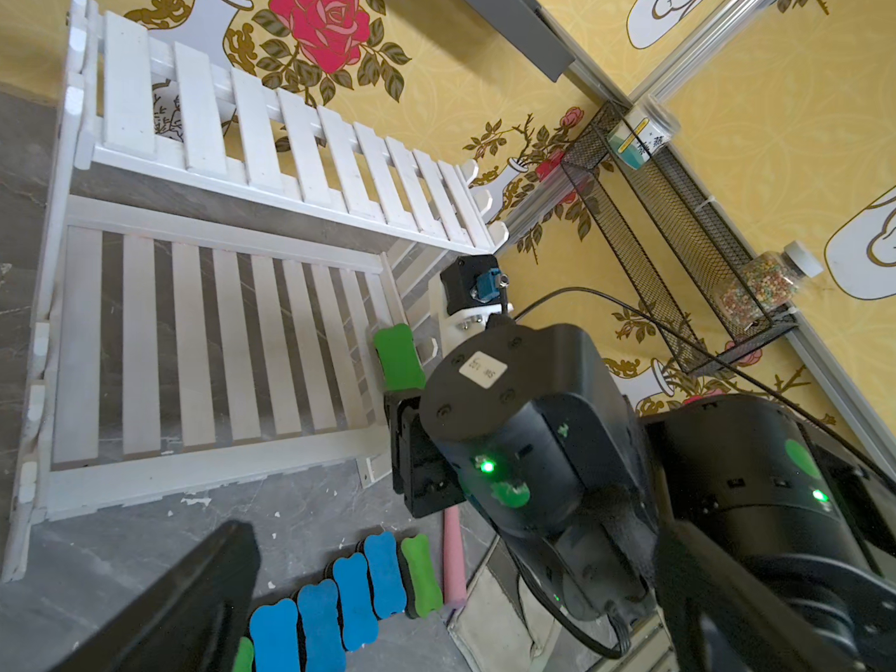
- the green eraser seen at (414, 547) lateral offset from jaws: left by 3.8 cm
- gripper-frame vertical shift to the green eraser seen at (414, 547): down by 34.9 cm
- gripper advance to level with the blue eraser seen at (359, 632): 16.0 cm
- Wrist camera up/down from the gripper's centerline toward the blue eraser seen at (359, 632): down
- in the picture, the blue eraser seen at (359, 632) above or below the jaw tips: below
